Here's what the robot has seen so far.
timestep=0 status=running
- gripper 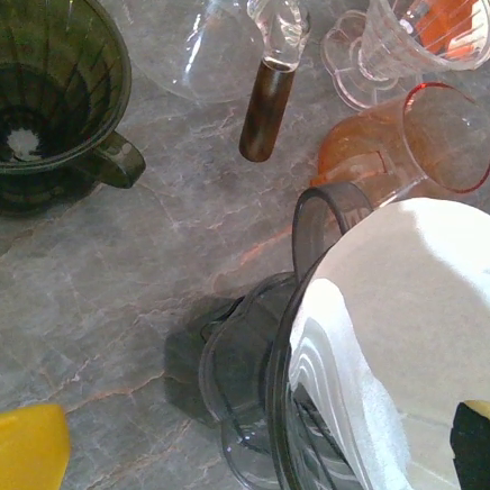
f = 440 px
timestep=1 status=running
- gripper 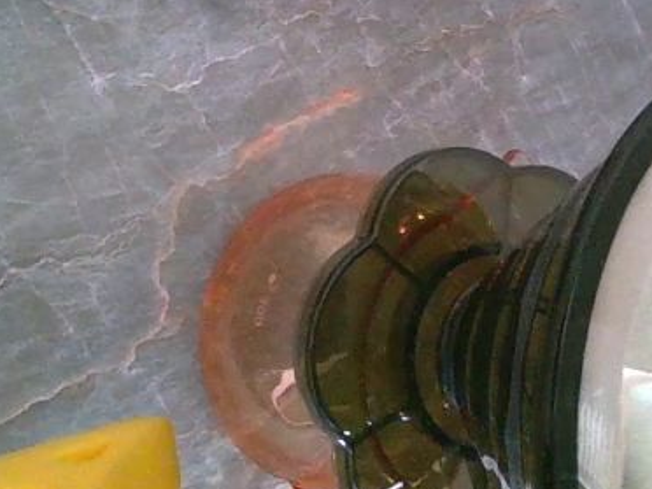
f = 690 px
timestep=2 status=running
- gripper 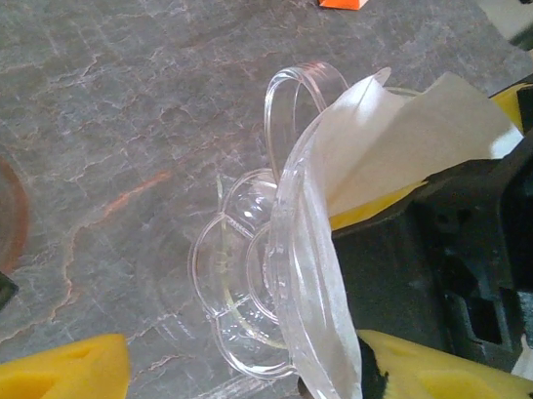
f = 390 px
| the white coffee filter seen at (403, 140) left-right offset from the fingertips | right: 5 cm |
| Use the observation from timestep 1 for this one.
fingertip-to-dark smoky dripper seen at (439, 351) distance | 6 cm |
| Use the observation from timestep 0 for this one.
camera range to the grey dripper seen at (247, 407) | 18 cm |
